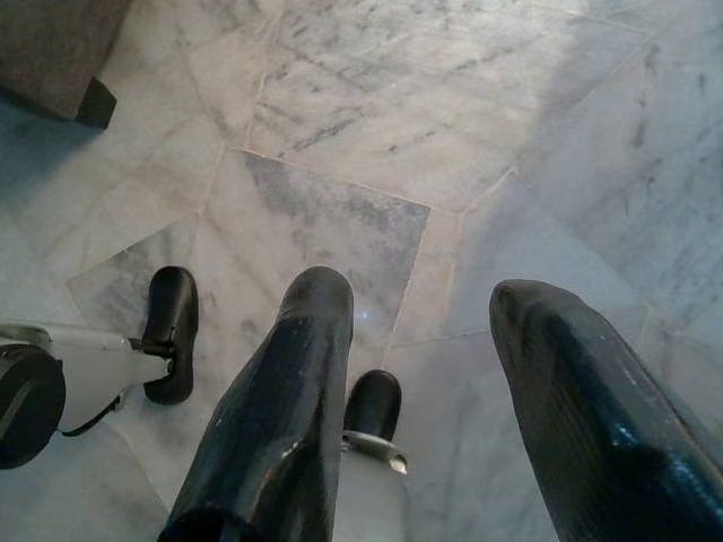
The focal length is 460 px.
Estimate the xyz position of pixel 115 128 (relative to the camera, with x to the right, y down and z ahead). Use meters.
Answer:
(-0.372, -0.211, 0.680)

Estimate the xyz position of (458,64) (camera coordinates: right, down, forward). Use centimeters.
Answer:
(13.5, -28.9, 64.5)

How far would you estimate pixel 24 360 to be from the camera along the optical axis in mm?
319

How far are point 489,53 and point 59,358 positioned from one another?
2.075 feet

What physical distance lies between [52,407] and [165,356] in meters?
0.245

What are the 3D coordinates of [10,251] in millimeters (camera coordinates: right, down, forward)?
(-535, -26, 686)

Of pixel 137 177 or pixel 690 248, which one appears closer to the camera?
pixel 690 248

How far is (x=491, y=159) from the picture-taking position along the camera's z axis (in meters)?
0.640

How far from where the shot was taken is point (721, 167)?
620mm

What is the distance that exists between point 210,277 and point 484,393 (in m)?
0.423

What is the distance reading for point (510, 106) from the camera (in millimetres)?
640

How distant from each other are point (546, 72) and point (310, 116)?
33.9 cm

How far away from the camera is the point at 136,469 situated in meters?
0.662

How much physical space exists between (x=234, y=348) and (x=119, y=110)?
39.9 centimetres

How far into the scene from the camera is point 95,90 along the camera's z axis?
0.620 m

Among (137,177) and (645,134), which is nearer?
(645,134)

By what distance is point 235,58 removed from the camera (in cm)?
67.0

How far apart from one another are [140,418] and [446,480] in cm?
45.1

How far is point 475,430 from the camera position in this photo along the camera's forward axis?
2.081 feet

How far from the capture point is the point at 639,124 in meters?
0.628
